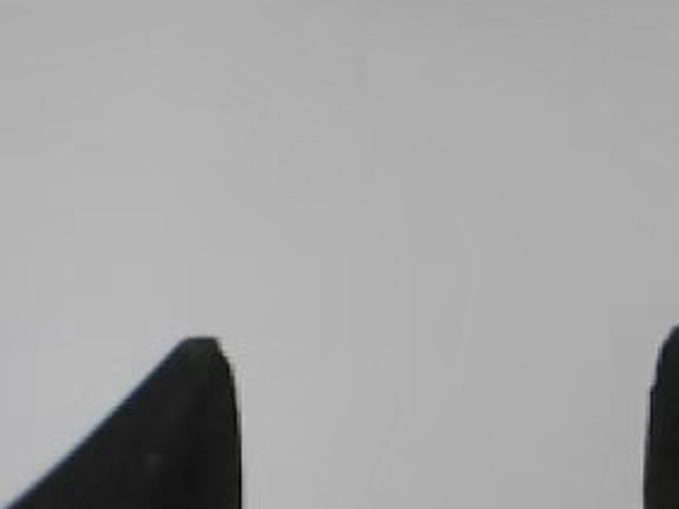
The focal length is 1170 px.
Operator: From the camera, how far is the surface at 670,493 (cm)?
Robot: 11.0 centimetres
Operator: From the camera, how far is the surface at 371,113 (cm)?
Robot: 43.8 centimetres
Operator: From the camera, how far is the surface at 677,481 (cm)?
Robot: 10.7 centimetres
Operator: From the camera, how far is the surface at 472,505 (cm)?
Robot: 35.2 centimetres
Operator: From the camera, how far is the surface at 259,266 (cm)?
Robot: 40.5 centimetres
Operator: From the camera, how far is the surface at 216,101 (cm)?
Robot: 44.8 centimetres
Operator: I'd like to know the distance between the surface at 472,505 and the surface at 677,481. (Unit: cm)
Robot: 25.1 centimetres
